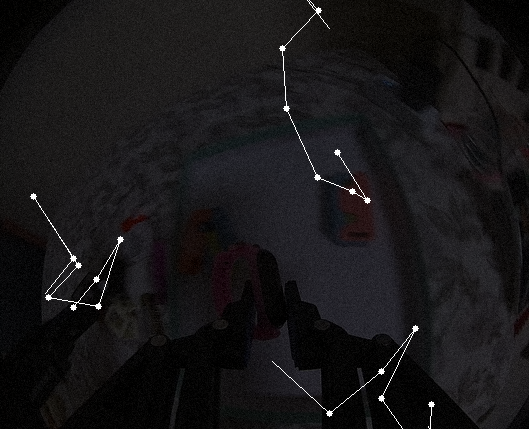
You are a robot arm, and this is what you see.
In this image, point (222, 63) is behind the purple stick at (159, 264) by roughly 4.4 inches.
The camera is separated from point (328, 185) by 7.9 inches.
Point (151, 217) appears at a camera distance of 10.4 inches.
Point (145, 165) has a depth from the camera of 12.5 inches.
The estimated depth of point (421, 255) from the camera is 5.0 inches.
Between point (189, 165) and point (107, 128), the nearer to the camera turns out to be point (189, 165).
